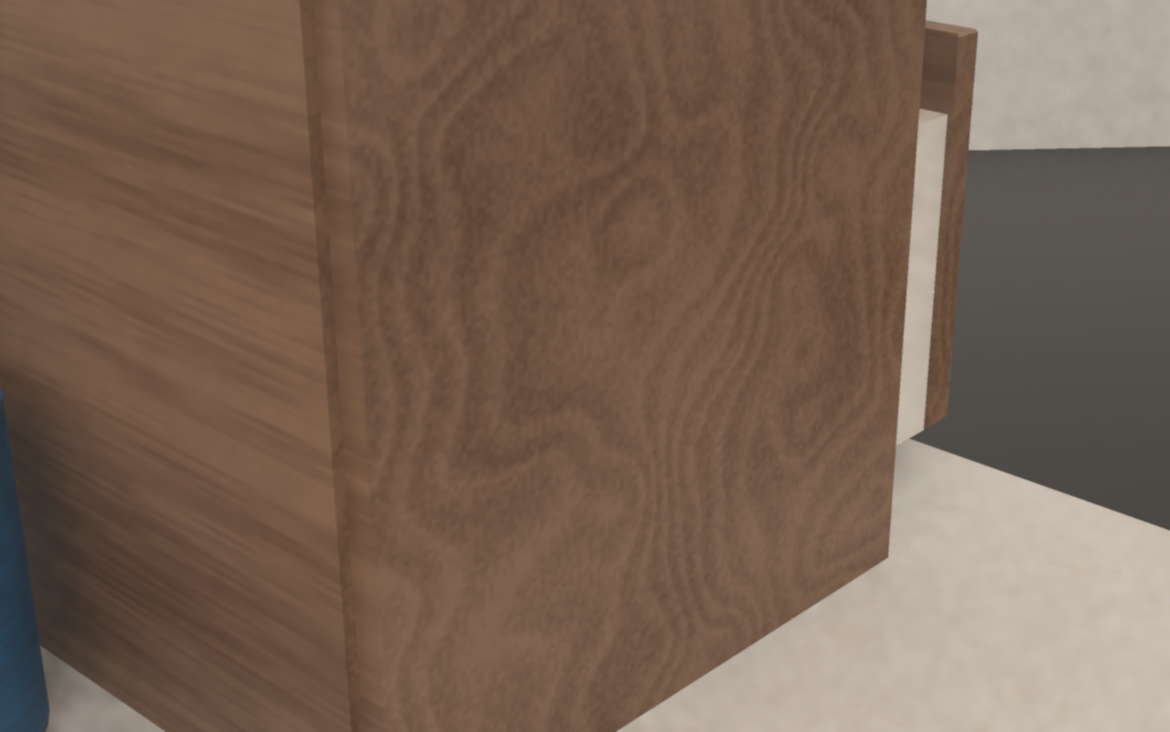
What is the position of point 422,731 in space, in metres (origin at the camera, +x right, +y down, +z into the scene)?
(-0.040, 0.091, 0.443)

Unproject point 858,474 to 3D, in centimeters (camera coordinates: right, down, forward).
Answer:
(8.7, 3.4, 56.6)

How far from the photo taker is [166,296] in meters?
0.44

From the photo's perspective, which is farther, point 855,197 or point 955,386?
point 955,386

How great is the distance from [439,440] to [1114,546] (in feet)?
0.93

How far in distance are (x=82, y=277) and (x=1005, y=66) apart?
377.0cm

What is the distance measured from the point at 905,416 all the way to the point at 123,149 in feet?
1.02

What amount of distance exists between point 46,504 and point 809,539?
229mm

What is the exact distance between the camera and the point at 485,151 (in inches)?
15.92

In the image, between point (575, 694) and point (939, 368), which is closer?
point (575, 694)

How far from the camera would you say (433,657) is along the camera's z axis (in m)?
0.44

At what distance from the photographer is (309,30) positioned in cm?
36.9

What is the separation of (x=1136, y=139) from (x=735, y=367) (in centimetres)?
383.8

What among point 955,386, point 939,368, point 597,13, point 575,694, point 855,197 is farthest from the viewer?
point 955,386

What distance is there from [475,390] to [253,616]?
0.285ft

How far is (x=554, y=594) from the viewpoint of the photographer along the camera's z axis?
0.47m

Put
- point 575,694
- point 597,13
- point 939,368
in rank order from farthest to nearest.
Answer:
1. point 939,368
2. point 575,694
3. point 597,13

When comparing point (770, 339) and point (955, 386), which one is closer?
point (770, 339)

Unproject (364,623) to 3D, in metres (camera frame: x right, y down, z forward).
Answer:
(-0.053, 0.061, 0.425)

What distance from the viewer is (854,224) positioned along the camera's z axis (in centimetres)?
52.5

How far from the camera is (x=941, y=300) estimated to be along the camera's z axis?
2.052 ft

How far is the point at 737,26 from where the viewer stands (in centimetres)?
45.9

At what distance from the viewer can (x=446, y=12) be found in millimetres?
384
